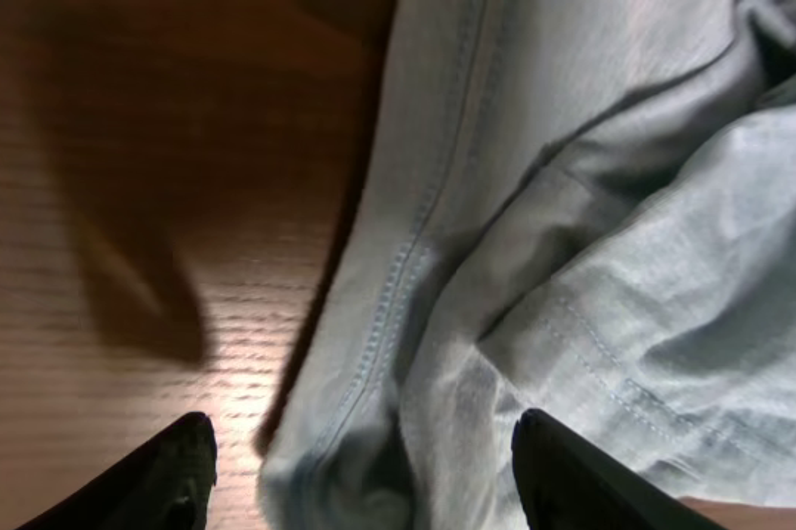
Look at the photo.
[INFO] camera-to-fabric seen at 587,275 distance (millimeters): 114
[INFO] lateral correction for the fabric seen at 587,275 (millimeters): 54 to the right
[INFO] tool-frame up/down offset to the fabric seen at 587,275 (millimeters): 20 up
